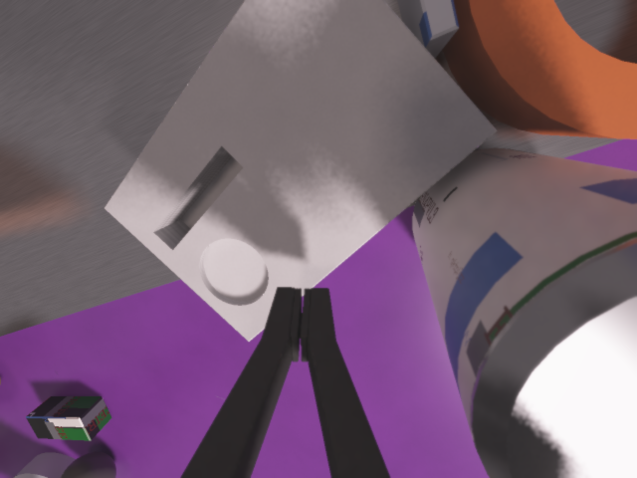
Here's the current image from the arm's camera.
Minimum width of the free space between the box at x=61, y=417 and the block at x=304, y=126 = 18.1 centimeters
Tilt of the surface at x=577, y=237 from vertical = 0°
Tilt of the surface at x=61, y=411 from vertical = 1°
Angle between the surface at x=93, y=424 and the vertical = 0°
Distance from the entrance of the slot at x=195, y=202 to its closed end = 2.1 centimeters
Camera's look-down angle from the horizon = 68°
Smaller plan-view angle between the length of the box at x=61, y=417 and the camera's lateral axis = 10°
